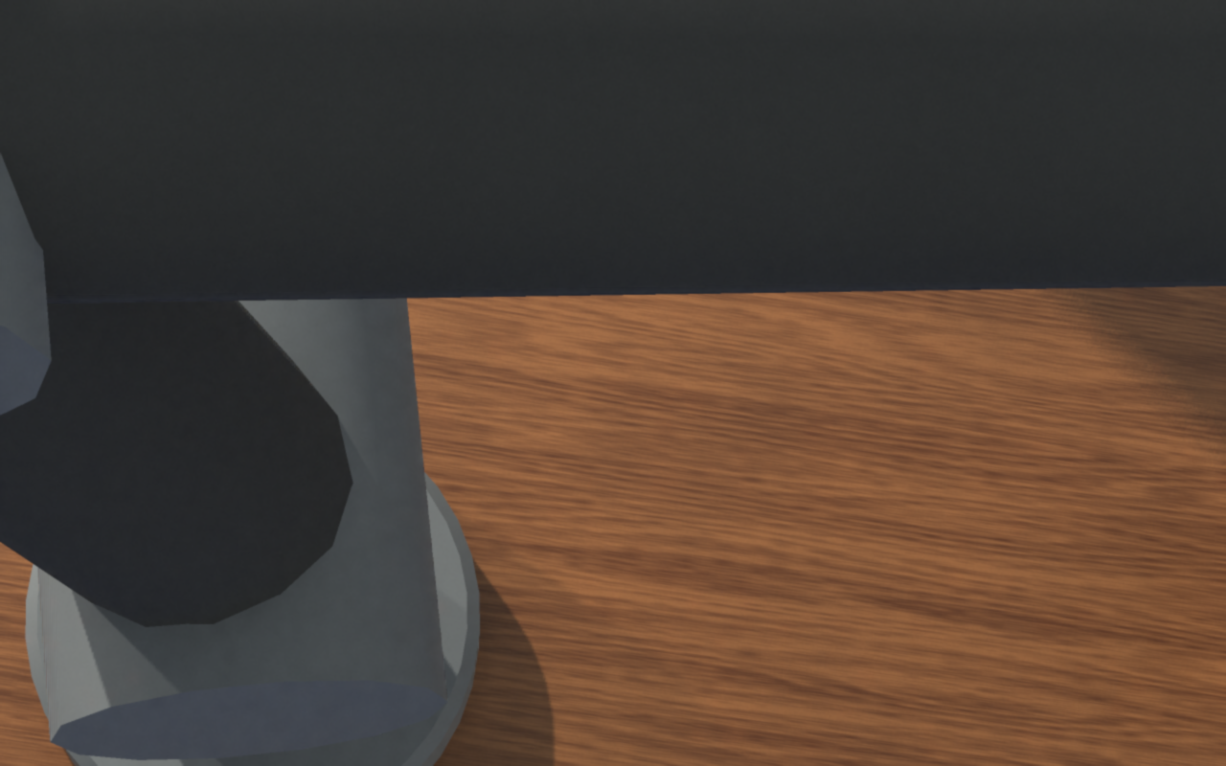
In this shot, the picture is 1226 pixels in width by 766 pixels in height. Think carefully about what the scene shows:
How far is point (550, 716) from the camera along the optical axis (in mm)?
1190

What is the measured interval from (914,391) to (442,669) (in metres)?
0.265

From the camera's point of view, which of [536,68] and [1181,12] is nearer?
[536,68]

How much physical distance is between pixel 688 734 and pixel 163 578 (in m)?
0.316

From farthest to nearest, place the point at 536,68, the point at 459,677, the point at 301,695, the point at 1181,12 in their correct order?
the point at 459,677, the point at 301,695, the point at 1181,12, the point at 536,68

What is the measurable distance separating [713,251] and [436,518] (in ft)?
1.558

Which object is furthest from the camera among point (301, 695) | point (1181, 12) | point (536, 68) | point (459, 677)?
point (459, 677)

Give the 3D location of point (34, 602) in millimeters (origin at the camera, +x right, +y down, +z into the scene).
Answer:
(-180, 68, 1157)

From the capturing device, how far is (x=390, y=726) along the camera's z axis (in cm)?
104.5

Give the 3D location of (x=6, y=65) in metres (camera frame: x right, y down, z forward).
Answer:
(-0.105, -0.055, 0.642)

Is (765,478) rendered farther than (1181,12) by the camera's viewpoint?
Yes

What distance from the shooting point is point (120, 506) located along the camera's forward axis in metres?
0.848

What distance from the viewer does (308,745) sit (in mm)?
1061

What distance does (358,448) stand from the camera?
99.6 cm

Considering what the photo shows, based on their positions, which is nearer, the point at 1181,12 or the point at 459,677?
the point at 1181,12

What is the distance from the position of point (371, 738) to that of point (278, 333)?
0.201 metres

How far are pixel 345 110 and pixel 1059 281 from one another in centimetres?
16.2

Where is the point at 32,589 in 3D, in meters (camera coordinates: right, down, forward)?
(-0.181, 0.064, 1.160)

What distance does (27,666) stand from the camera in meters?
1.186

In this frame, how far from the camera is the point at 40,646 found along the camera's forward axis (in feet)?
3.781

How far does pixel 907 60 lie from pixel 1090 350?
0.545 metres

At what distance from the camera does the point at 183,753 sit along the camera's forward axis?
105.0cm

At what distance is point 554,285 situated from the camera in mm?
705
